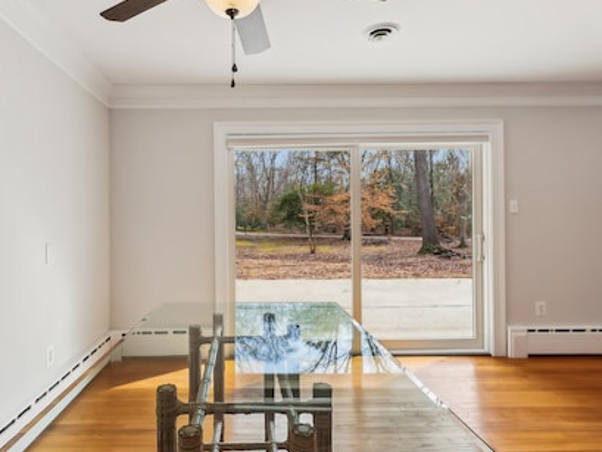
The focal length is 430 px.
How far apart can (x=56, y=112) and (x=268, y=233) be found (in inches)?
77.7

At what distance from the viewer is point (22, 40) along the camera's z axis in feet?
6.86

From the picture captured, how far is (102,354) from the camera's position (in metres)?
2.72

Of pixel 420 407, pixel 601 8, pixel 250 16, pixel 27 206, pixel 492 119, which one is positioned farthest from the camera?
pixel 492 119

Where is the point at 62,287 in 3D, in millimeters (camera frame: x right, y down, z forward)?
(-1549, 402, 2589)

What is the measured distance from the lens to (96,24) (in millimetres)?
2358

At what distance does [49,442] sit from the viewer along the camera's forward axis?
80.3 inches

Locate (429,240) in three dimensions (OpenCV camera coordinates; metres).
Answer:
(1.14, 0.13, 4.08)

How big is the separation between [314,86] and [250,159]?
828mm

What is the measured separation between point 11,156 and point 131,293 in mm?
1846

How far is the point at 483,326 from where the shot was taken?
4.10 meters

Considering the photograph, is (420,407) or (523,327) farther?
(523,327)

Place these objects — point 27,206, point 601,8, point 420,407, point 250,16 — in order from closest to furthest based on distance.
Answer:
1. point 420,407
2. point 250,16
3. point 27,206
4. point 601,8

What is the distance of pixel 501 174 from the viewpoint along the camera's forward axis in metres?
3.98

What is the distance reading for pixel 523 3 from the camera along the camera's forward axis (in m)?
2.44

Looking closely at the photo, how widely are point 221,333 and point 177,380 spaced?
17.0 inches

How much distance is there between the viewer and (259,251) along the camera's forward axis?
3.82m

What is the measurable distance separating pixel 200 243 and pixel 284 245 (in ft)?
2.47

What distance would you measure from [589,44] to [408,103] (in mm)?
1242

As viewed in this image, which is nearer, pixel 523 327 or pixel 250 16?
pixel 250 16

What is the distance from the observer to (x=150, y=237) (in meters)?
3.59

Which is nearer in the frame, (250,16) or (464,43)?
(250,16)

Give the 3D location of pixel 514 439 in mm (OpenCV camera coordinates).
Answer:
(1130, 1152, 2484)
